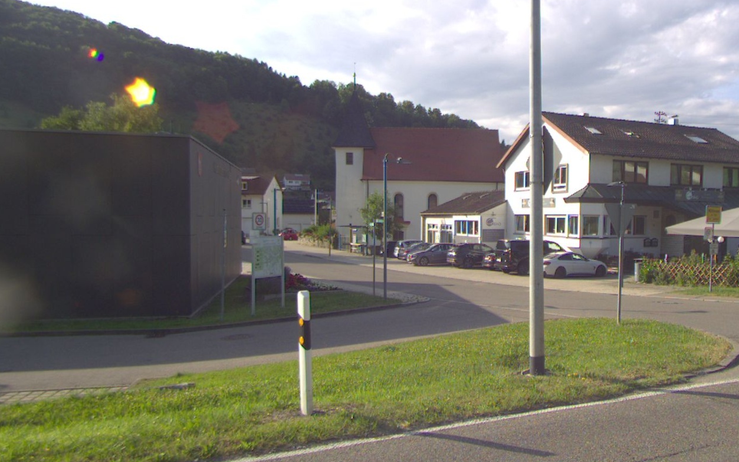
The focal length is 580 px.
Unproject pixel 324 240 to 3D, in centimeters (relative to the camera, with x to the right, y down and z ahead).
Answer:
(-452, 96, 6258)

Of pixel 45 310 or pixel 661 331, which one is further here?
pixel 45 310

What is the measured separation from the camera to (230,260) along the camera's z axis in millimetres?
31037

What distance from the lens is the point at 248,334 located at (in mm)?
15041

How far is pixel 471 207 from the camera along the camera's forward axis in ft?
143

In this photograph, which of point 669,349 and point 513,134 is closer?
point 669,349

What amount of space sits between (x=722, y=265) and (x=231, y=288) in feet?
69.6

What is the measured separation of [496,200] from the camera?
142 ft

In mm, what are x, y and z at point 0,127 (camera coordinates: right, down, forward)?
(-11036, -3002, 19294)

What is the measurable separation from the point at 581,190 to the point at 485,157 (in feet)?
117

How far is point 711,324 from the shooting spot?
1160cm

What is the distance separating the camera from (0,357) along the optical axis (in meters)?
13.2

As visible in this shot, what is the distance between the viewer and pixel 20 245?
19399mm

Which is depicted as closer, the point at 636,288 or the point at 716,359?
the point at 716,359

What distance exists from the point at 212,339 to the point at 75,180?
834cm

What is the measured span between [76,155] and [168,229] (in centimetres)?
343

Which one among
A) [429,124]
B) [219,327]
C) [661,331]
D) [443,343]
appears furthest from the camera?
[429,124]

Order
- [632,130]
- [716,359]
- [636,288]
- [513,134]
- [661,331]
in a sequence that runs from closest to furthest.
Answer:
[716,359]
[661,331]
[636,288]
[632,130]
[513,134]

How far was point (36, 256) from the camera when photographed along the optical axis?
63.8 ft

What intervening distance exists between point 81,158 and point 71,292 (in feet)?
13.3

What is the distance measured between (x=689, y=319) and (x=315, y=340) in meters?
8.60

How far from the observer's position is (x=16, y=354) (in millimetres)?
13541

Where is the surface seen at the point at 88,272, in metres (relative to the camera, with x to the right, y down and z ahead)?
(-8.74, 1.27, 19.60)
